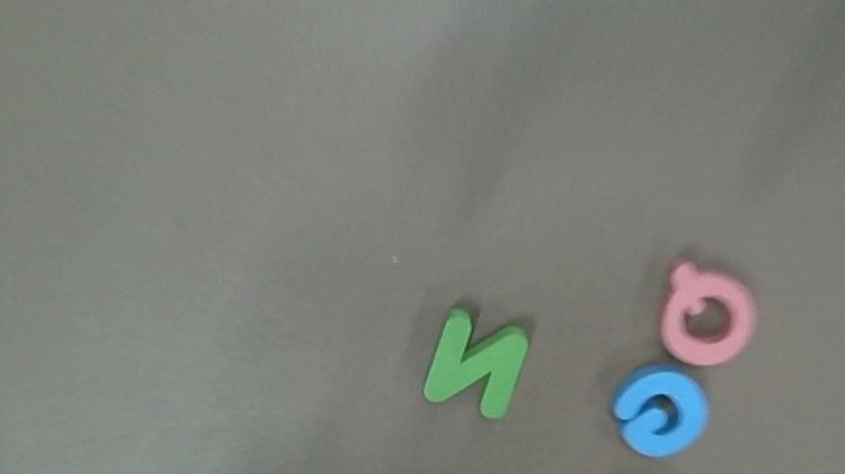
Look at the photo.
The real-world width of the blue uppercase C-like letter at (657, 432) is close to 35 mm.
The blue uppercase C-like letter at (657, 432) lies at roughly 269 mm from the camera.
